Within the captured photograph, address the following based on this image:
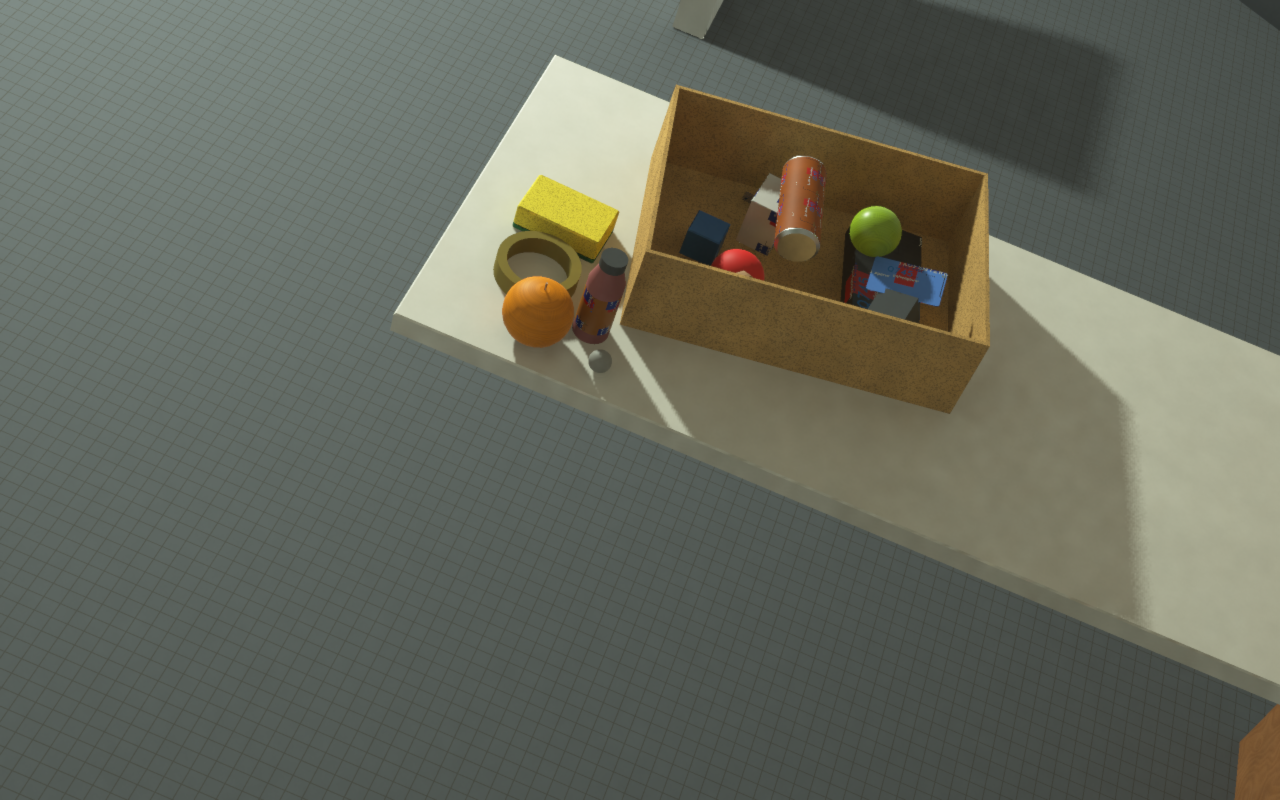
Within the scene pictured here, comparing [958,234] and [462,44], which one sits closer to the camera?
[958,234]

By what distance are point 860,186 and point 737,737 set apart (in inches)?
34.12

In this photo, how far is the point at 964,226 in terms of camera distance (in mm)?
2217

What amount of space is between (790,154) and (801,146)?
1.9cm

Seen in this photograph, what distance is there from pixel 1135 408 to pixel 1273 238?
1771mm

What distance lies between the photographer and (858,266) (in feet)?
6.989

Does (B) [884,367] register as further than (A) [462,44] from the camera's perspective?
No

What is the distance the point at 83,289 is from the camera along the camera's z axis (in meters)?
2.853

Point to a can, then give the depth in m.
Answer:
(800, 209), 2.058 m

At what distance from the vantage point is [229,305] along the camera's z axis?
290.8 centimetres

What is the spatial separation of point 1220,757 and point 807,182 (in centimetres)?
131.1

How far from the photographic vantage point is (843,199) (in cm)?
224.4

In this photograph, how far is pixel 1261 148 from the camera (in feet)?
12.940

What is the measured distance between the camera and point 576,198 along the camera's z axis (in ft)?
6.903

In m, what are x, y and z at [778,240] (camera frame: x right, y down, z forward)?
(0.159, -0.184, 2.051)

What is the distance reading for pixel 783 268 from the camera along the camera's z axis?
2.163 metres

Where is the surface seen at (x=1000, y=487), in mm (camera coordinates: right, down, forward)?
(409, 99, 2021)

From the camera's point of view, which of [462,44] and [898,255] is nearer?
[898,255]
